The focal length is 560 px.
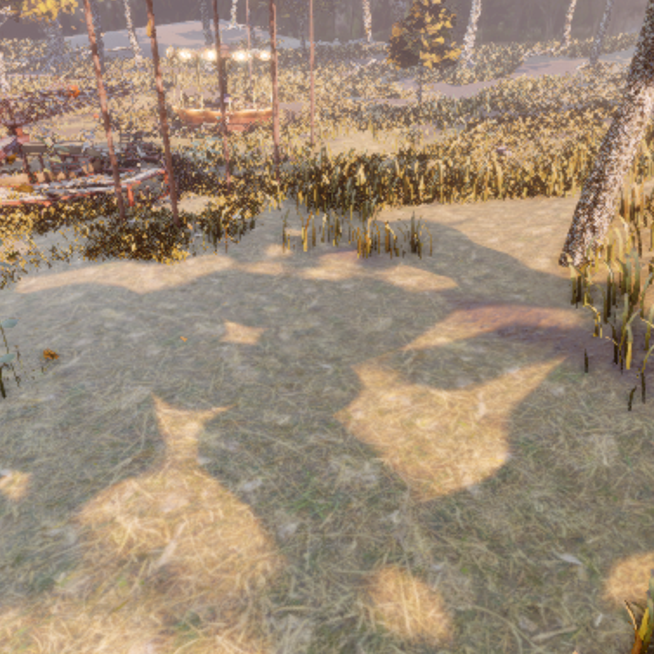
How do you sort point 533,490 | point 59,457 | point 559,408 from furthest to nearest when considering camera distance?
point 559,408
point 59,457
point 533,490

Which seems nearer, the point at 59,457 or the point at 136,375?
the point at 59,457

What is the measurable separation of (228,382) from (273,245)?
7335 millimetres

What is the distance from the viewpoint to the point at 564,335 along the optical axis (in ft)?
33.8

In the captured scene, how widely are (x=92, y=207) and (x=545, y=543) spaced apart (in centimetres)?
1853

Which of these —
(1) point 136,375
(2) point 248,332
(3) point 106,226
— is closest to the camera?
(1) point 136,375

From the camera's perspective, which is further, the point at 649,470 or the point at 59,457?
the point at 59,457

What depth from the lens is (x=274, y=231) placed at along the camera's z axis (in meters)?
17.0

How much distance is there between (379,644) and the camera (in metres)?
5.22

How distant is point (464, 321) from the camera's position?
11.3 meters

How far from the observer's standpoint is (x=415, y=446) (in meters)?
7.82

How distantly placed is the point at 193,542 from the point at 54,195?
2021cm

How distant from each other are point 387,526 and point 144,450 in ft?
11.6

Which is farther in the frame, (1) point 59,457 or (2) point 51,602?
(1) point 59,457

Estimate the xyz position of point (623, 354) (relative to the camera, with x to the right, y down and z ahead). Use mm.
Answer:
(5131, 486, 9408)

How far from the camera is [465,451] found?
25.3 feet

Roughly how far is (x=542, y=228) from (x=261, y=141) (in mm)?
21656

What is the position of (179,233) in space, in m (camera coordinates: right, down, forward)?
(-4.28, -2.72, 16.43)

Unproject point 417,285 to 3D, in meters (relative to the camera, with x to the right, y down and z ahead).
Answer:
(2.18, -0.99, 13.30)

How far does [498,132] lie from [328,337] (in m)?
24.4

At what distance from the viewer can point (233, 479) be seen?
725cm

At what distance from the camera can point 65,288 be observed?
43.5 feet

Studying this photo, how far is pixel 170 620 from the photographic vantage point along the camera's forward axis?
18.0ft
